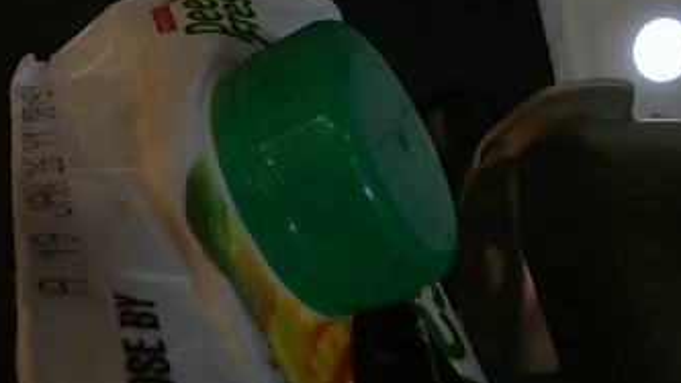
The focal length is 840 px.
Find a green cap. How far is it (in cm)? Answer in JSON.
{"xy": [330, 168], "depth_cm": 6.5}
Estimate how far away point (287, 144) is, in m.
0.067
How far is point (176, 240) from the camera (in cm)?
7.0
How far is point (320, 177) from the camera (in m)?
0.066
